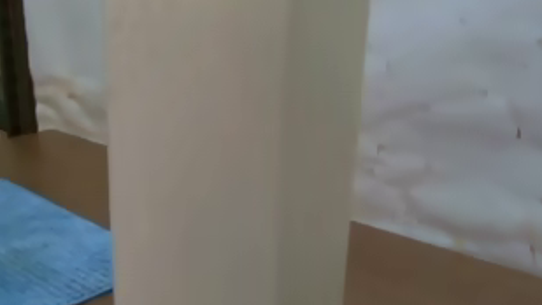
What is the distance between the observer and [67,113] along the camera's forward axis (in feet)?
2.964

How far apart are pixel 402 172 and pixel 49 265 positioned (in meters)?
0.331

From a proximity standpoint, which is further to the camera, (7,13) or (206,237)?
(7,13)

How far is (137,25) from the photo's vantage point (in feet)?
0.183

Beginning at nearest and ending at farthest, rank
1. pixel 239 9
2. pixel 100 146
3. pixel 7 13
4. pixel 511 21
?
pixel 239 9
pixel 511 21
pixel 100 146
pixel 7 13

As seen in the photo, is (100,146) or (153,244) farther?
(100,146)

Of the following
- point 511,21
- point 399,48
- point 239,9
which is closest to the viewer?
point 239,9

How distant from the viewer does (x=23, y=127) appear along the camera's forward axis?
97.7cm

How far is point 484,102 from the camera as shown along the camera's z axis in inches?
19.45

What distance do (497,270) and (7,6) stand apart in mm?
832

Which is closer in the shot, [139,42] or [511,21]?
[139,42]

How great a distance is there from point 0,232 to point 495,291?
45.3 centimetres

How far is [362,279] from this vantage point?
0.473 meters

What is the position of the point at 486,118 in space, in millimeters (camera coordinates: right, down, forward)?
(175, -26, 495)

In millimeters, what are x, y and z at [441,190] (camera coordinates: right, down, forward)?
(151, 35, 529)

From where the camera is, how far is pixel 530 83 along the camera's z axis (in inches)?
18.52

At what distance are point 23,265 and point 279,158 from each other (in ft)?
1.583

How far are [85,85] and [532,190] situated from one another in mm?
632

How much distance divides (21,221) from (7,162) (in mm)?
223

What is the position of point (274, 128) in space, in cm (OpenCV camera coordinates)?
(0.0, -0.2, 5.5)

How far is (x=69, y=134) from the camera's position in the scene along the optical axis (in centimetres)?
89.5

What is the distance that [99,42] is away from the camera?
81.8 cm

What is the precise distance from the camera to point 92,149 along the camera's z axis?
81.2 cm
